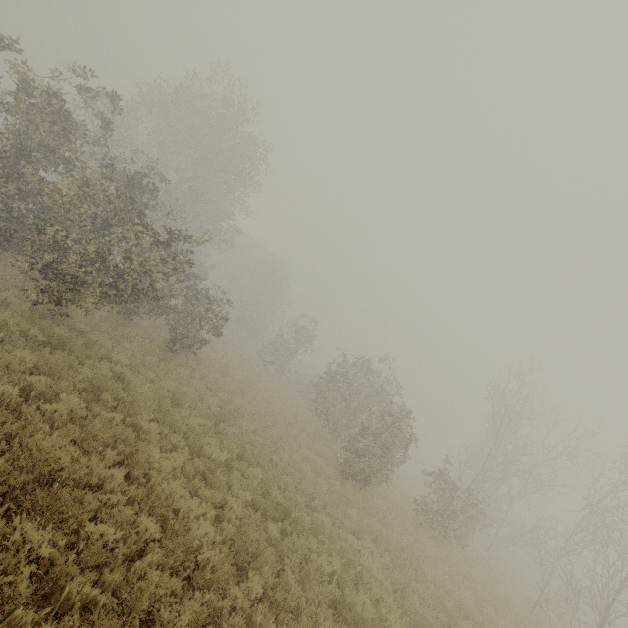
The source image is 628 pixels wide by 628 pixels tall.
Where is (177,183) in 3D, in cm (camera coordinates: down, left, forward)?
(-1087, 1135, 2605)

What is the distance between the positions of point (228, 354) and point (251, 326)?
16.6 metres

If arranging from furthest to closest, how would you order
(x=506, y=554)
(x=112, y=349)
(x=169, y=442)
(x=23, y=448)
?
1. (x=506, y=554)
2. (x=112, y=349)
3. (x=169, y=442)
4. (x=23, y=448)

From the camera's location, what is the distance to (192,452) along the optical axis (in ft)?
29.6

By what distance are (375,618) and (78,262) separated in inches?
502

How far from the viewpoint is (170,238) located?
11.0 m

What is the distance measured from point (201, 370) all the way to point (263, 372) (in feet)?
40.4

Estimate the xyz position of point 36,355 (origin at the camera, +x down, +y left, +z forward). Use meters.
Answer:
(1.04, 6.94, 7.86)

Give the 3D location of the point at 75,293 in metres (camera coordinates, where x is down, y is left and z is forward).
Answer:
(-0.62, 7.42, 9.75)

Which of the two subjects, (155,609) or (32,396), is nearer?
(155,609)

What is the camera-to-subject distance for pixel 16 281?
1168 cm

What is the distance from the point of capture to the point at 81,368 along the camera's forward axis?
9.40 metres

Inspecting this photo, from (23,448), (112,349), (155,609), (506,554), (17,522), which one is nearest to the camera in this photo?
(17,522)

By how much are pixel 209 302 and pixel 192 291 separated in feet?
5.20

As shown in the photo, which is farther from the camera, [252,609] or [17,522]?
[252,609]

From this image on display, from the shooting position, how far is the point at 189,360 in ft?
53.1

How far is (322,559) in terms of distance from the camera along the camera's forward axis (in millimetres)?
7551

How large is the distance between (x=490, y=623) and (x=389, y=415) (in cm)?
776

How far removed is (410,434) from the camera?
1561 centimetres

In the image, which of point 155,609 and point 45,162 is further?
point 45,162

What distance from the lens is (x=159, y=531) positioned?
5.80 metres

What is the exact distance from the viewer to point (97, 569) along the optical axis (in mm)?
4672
